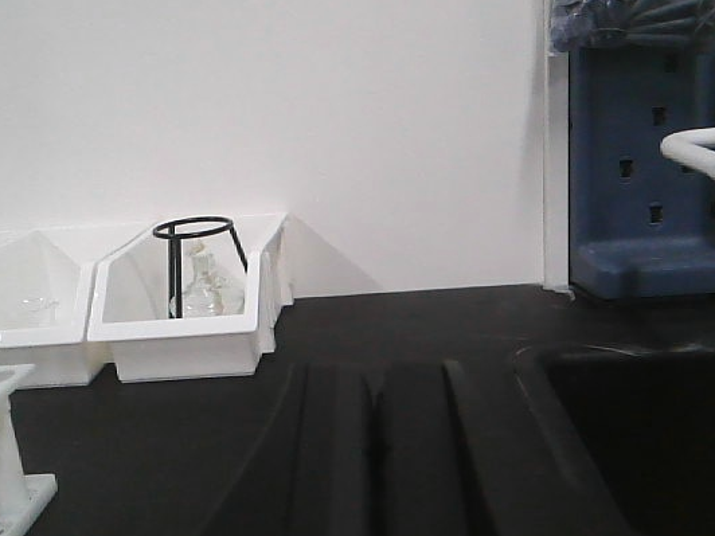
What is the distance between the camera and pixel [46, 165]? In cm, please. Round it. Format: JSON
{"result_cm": 81}
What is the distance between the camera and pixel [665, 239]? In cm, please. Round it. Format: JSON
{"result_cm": 78}
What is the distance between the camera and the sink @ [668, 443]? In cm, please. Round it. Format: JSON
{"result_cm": 65}
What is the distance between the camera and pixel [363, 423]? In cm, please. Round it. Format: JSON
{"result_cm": 10}
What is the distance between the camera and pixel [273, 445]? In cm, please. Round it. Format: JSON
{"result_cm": 9}
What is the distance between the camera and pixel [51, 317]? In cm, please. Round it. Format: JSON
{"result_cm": 82}
